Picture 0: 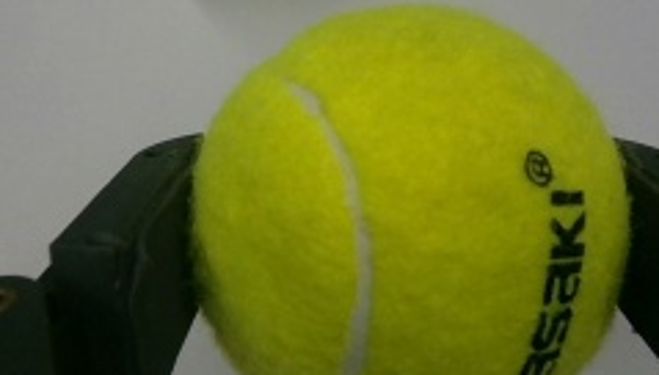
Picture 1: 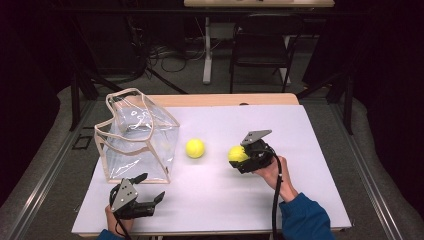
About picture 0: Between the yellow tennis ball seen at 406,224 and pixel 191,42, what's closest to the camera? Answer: yellow tennis ball seen at 406,224
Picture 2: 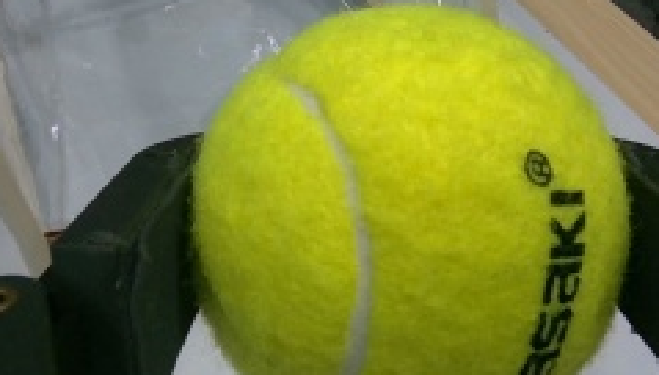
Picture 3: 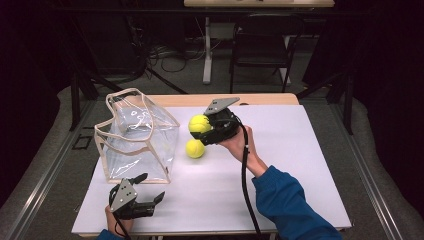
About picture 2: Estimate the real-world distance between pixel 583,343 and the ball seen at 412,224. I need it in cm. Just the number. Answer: 3.0
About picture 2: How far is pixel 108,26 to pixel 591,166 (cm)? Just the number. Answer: 38.1
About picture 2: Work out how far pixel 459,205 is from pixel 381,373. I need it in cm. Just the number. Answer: 2.2
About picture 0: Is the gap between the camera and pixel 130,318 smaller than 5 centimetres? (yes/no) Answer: No.
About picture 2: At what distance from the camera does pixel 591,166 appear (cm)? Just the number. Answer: 7.5
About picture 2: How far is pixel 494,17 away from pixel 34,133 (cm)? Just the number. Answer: 25.8
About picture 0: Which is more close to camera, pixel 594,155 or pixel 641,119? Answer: pixel 594,155
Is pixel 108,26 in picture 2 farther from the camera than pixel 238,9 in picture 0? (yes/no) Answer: Yes.
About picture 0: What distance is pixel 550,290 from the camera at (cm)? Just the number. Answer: 7.1
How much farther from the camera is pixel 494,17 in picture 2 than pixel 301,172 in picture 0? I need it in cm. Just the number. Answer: 22.5
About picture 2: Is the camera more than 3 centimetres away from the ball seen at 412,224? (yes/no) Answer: Yes.
